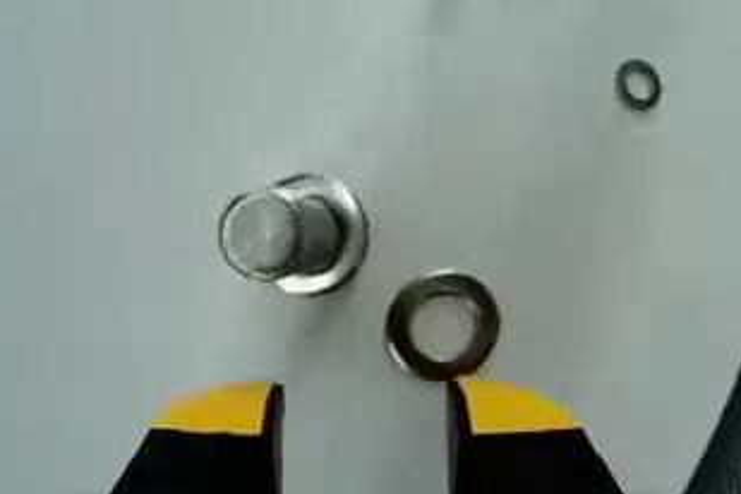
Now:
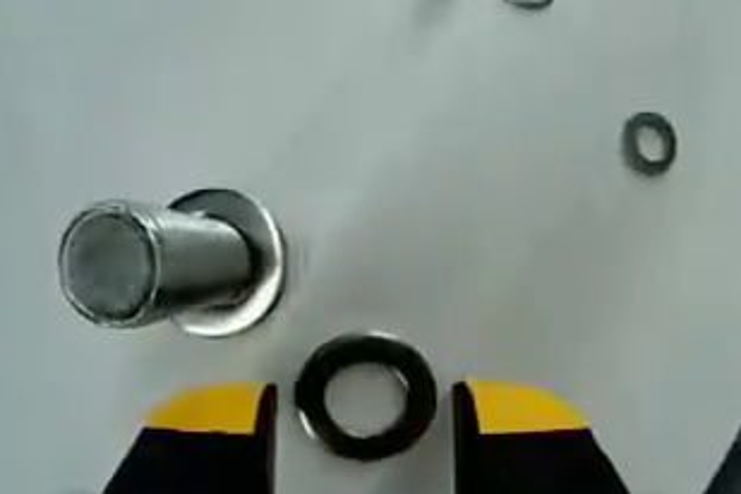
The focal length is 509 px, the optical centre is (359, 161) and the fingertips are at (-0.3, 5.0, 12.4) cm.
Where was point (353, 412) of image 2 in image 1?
[433, 339]
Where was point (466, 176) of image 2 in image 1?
[492, 135]
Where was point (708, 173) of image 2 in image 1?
[690, 105]
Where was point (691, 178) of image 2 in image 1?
[676, 111]
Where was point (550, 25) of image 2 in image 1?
[540, 0]
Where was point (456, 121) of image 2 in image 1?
[477, 91]
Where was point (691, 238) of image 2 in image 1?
[684, 162]
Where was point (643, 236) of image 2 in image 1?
[643, 165]
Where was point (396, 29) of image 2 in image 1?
[415, 24]
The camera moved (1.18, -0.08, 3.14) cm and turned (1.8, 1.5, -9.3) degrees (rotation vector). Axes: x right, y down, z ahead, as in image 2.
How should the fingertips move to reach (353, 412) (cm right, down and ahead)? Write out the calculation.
Same point in image 1: (433, 339)
Lens distortion: too large to triangulate
Depth ≈ 12.3 cm
Right of the camera ≈ -0.2 cm
Down from the camera ≈ 6.6 cm
From the fingertips = (right, down, depth) - fingertips = (-0.2, 6.6, 12.3) - (-0.3, 5.0, 12.4) = (0.1, 1.6, -0.1) cm
Between the fingers? maybe
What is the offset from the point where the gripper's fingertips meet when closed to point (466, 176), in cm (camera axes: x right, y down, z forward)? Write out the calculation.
Same point in image 1: (492, 135)
Lens distortion: too large to triangulate
Depth ≈ 13.4 cm
Right of the camera = (x - centre x) · depth / focal length = (466 - 359) · 13.4 / 509 = 2.8 cm
Down from the camera = (y - centre y) · depth / focal length = (176 - 161) · 13.4 / 509 = 0.4 cm
From the fingertips = (right, down, depth) - fingertips = (2.8, 0.4, 13.4) - (-0.3, 5.0, 12.4) = (3.1, -4.6, 1.0) cm
Between the fingers? no
